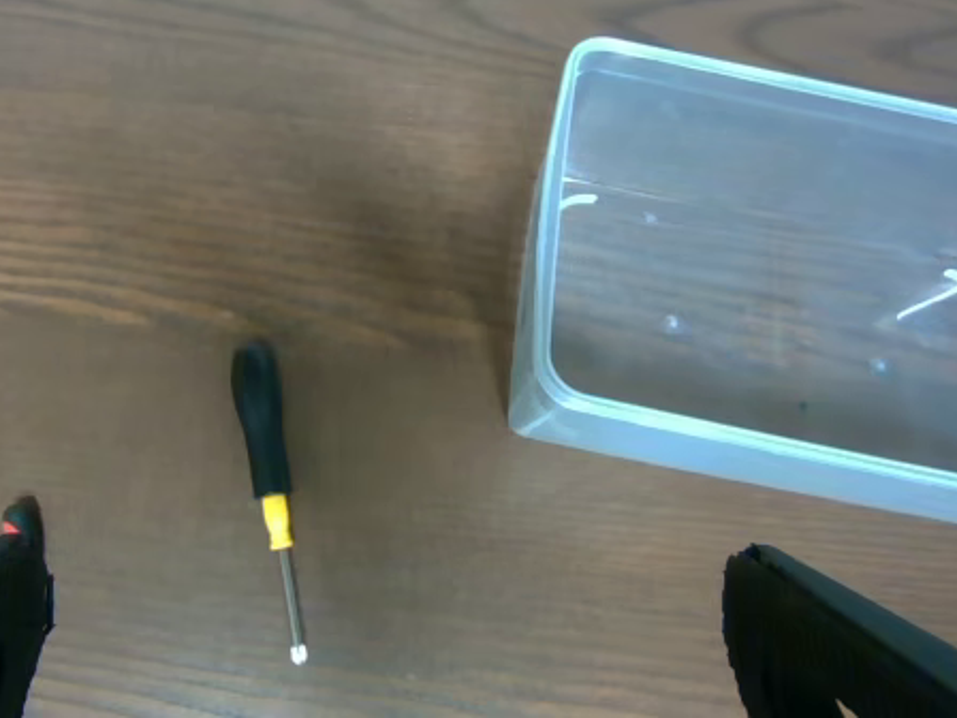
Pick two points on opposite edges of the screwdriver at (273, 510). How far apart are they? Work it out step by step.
Actual size ≈ 15.1 cm
Endpoints: (250, 343), (295, 662)
Apparent size = √((295 - 250)² + (662 - 343)²) = 322 px
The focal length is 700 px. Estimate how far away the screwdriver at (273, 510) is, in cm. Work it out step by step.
Depth = focal length × actual size / apparent size = 700 × 15.1 / 322 = 32.8 cm
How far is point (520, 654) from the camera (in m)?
0.32
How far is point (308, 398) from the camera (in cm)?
35.4
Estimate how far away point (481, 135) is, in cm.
42.3
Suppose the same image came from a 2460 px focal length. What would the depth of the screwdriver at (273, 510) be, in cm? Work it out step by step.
Depth = focal length × actual size / apparent size = 2460 × 15.1 / 322 = 115.4 cm
